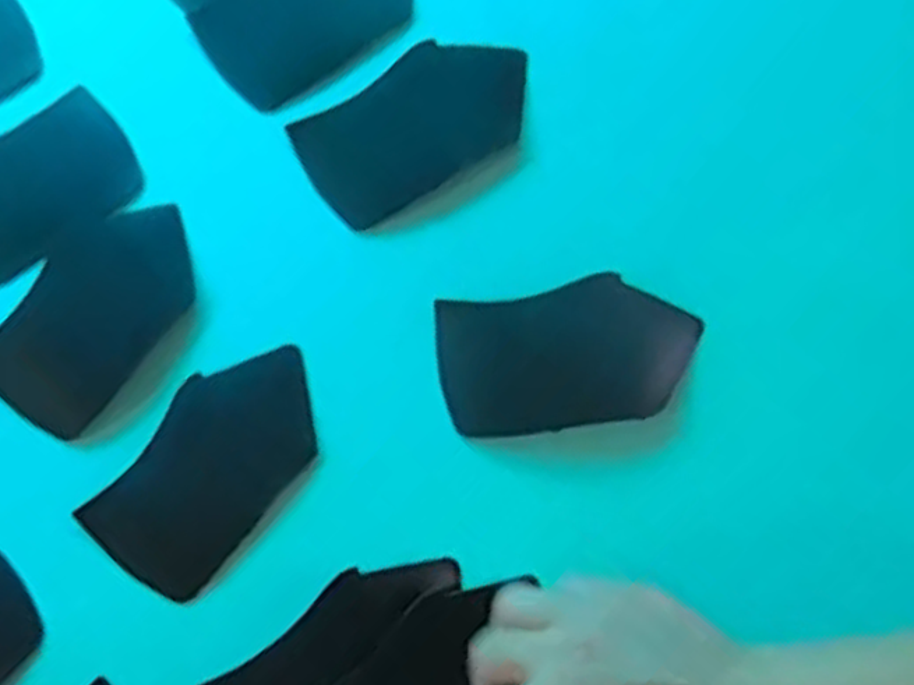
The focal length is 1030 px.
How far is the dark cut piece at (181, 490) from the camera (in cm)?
51.0
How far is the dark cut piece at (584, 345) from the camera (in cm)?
50.5
